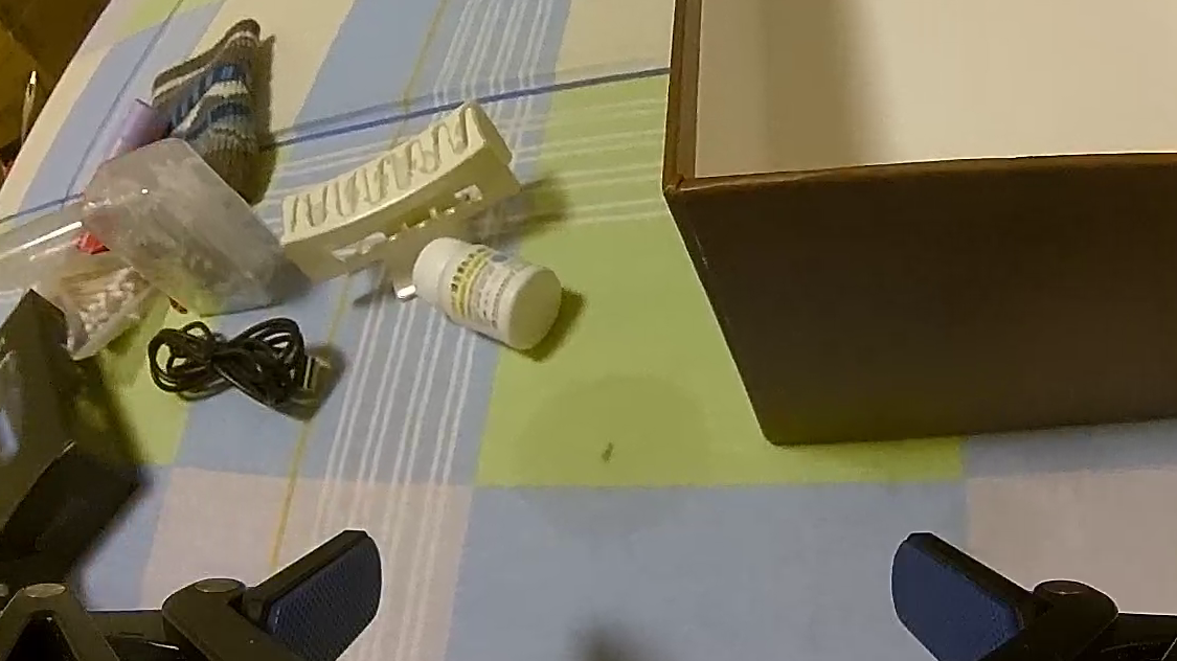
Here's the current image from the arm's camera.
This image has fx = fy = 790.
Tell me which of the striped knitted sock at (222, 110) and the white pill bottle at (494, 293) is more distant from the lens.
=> The striped knitted sock, by depth.
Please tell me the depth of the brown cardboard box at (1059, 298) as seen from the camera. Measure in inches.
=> The depth is 5.3 in.
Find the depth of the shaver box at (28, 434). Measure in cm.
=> The depth is 25.2 cm.
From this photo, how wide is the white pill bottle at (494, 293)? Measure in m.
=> That'd be about 0.027 m.
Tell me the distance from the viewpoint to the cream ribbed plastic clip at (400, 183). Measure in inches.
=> Close to 10.1 in.
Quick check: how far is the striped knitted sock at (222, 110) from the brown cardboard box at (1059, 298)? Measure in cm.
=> Somewhere around 38.0 cm.
